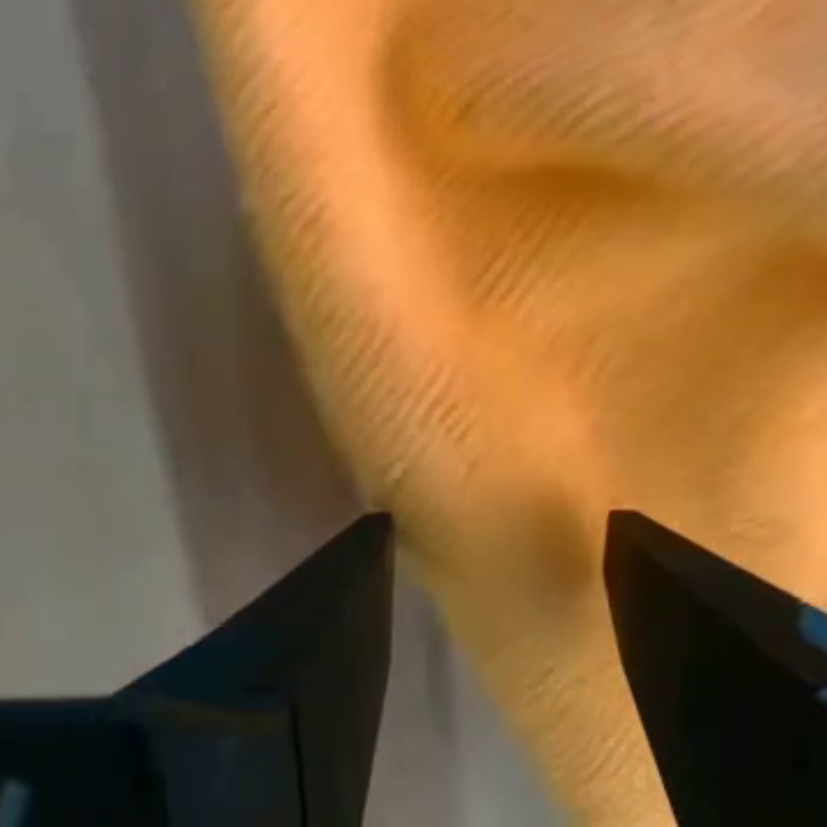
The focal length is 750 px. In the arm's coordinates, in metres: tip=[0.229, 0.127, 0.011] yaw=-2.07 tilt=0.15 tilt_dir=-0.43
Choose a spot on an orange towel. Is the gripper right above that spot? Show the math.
Orange towel: pixel (697, 242)
Where the gripper would land: (507, 542)
Offset right in the image ≈ 0.028 m
Offset up in the image ≈ 0.043 m
Image right, in the arm's axes = (cos(yaw), sin(yaw)) = (cos(-2.07), sin(-2.07)) = (-0.479, -0.878)
Image up, in the arm's axes = (-sin(yaw), cos(yaw)) = (0.878, -0.479)
Move = offset right * image right + offset up * image up = 0.028 * (-0.479, -0.878) + 0.043 * (0.878, -0.479) = (0.024, -0.045) m
Goal = tip + move = (0.229, 0.127) + (0.024, -0.045) = (0.253, 0.082) m
Length of the move = sqrt(0.024^2 + (-0.045)^2) = 0.051 m
Lined up (within 0.02 m)? 0.051 >= 0.02, so no
